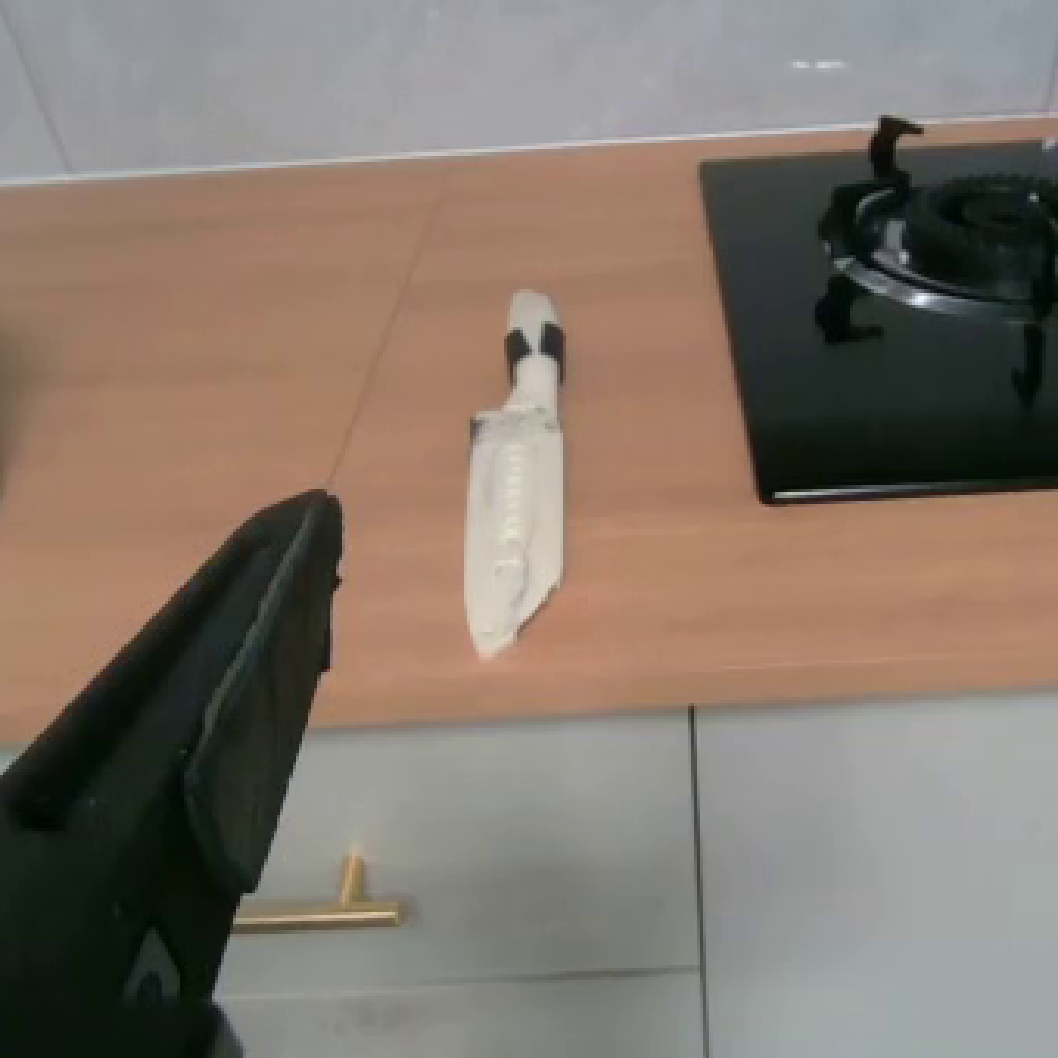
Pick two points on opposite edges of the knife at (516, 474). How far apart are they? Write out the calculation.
True span ≈ 4.3 cm
Edge pixels: (468, 473), (562, 475)
Span in pixels = √((562 − 468)² + (475 − 473)²) = 94 px
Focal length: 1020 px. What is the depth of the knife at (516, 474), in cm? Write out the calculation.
Distance from the camera = focal length × true span ÷ span in pixels = 1020 × 4.3 ÷ 94 = 46.7 cm
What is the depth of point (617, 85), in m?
0.81
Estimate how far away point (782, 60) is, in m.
0.81
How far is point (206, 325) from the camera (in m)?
0.57
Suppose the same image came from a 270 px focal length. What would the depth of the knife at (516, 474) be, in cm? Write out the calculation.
Distance from the camera = focal length × true span ÷ span in pixels = 270 × 4.3 ÷ 94 = 12.4 cm
